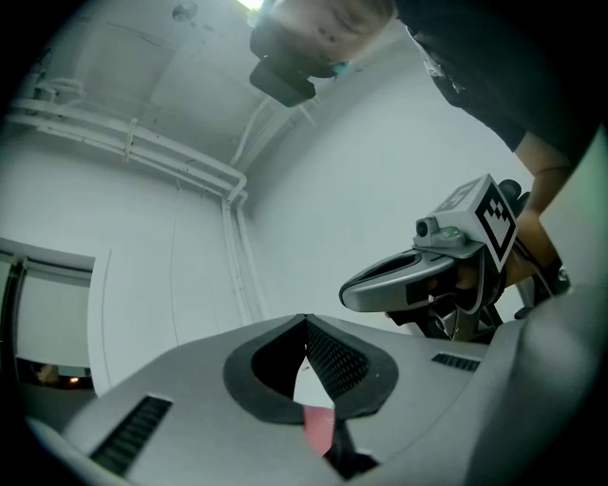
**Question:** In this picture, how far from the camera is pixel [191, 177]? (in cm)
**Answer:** 132.0 cm, roughly.

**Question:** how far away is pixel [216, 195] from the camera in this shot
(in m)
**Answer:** It's roughly 1.691 m from the lens.

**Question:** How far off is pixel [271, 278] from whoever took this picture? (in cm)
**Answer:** It's about 156.0 cm away.

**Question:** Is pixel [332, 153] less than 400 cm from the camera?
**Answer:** Yes.

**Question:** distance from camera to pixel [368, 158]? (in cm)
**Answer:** It's 121.8 cm away.

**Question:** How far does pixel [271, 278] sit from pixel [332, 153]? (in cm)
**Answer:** Best guess: 157.8 cm.

